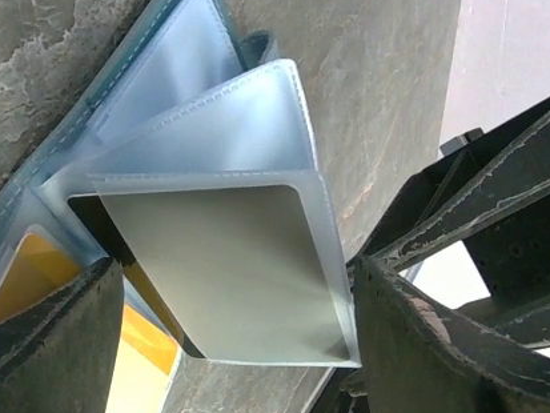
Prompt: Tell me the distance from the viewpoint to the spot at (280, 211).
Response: I'd say 12 centimetres.

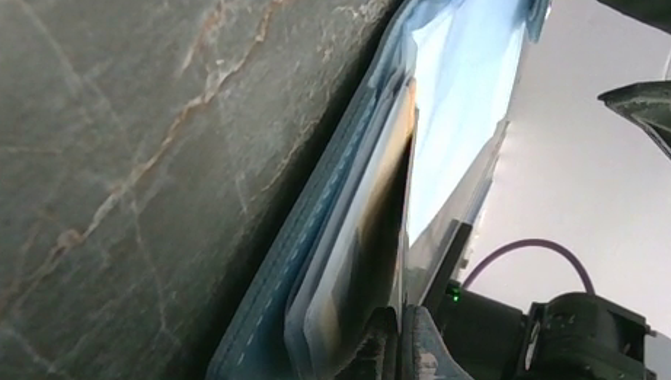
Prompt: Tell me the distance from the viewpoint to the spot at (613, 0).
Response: I'd say 21 centimetres.

